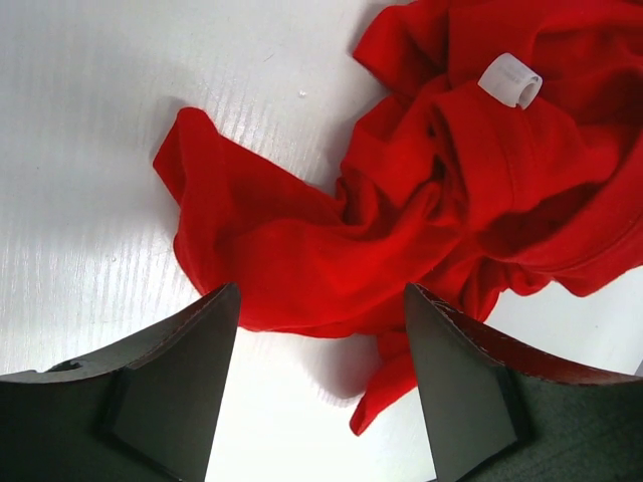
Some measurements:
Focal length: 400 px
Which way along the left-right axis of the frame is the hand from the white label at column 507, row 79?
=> left
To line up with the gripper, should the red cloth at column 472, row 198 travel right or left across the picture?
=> left
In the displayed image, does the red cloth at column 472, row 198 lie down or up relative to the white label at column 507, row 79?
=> down
